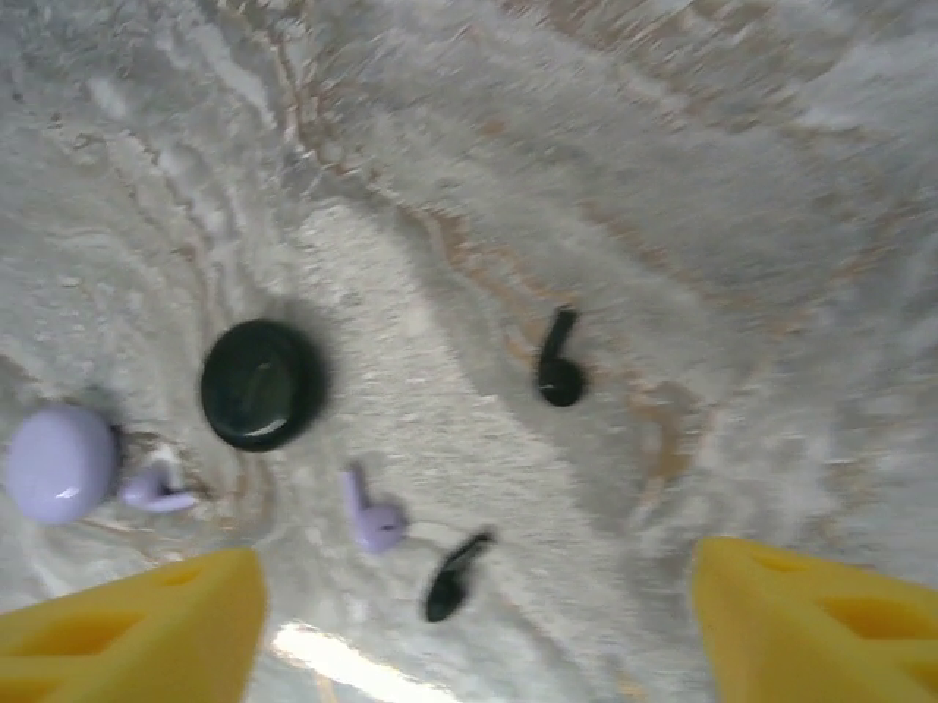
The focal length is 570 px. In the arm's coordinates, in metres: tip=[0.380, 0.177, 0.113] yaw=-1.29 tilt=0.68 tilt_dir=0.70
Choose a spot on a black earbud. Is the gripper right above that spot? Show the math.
Black earbud: at (562, 380)
Where the gripper would land: (571, 509)
Gap right in the picture ≈ 0.001 m
Gap up in the picture ≈ 0.040 m
Picture right, in the arm's axes = (cos(yaw), sin(yaw)) = (cos(-1.29), sin(-1.29)) = (0.277, -0.961)
Picture up, in the arm's axes = (-sin(yaw), cos(yaw)) = (0.961, 0.277)
Move = gap right × picture right + gap up × picture up = 0.001 × (0.277, -0.961) + 0.040 × (0.961, 0.277) = (0.039, 0.010) m
Target = tip + move = (0.380, 0.177) + (0.039, 0.010) = (0.419, 0.187) m
Length of the move = √(0.039² + 0.010²) = 0.040 m
Lined up (within 0.02 m)? 0.040 ≥ 0.02, so no
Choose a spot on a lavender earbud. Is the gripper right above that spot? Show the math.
Lavender earbud: at (378, 523)
Where the gripper would land: (571, 509)
Gap right in the picture ≈ -0.065 m
Gap up in the picture ≈ -0.005 m
Picture right, in the arm's axes = (cos(yaw), sin(yaw)) = (cos(-1.29), sin(-1.29)) = (0.277, -0.961)
Picture up, in the arm's axes = (-sin(yaw), cos(yaw)) = (0.961, 0.277)
Move = gap right × picture right + gap up × picture up = -0.065 × (0.277, -0.961) + (-0.005) × (0.961, 0.277) = (-0.023, 0.061) m
Target = tip + move = (0.380, 0.177) + (-0.023, 0.061) = (0.357, 0.238) m
Length of the move = √((-0.023)² + 0.061²) = 0.065 m
Lined up (within 0.02 m)? 0.065 ≥ 0.02, so no
